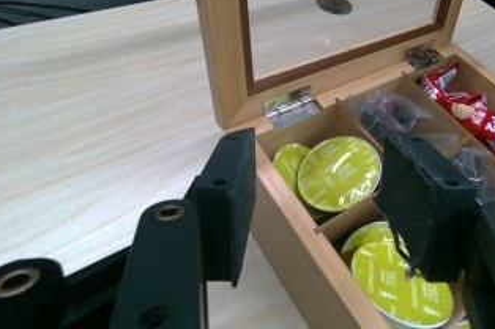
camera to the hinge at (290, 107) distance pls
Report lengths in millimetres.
227 millimetres.

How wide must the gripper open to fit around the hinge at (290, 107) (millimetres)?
20 millimetres.

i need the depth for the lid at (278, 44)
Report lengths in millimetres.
236 millimetres.

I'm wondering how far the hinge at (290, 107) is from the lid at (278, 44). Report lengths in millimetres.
46 millimetres.

